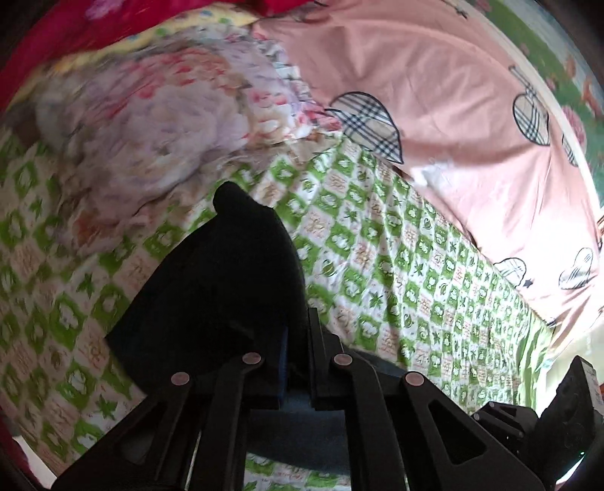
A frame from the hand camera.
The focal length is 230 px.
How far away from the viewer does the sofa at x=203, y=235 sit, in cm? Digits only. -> Not visible.
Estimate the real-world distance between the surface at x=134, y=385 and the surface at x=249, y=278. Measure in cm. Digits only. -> 16.5
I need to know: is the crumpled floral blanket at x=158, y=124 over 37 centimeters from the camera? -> No.
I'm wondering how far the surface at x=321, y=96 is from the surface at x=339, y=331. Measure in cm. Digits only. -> 40.9
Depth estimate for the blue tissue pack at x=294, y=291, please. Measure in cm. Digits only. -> Not in frame.
